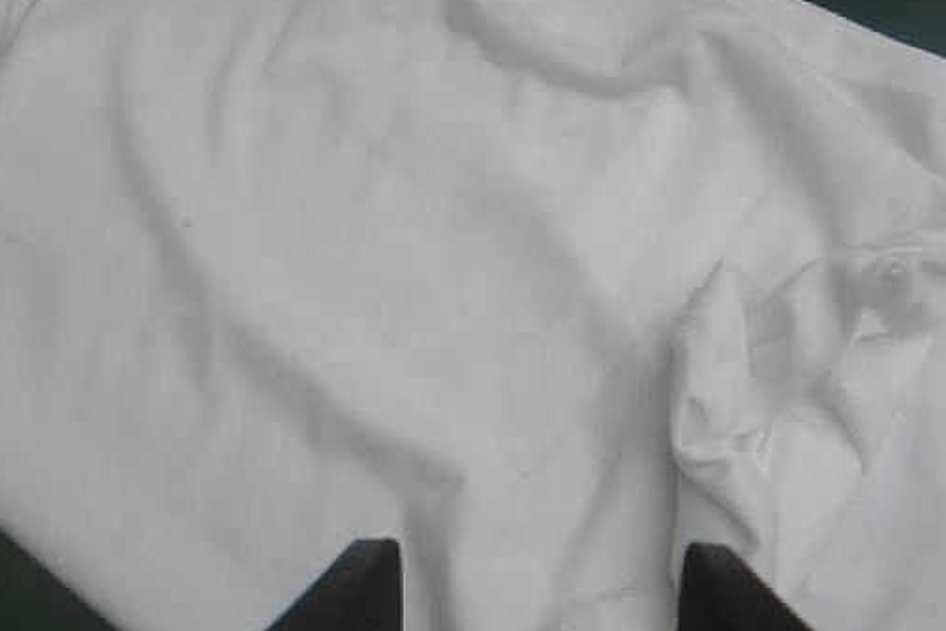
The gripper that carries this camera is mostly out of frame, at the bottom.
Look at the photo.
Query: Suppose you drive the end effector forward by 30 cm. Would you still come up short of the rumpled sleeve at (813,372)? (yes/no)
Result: no
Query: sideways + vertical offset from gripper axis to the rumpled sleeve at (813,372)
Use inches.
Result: Shift 3.6 in to the right and 1.4 in down.
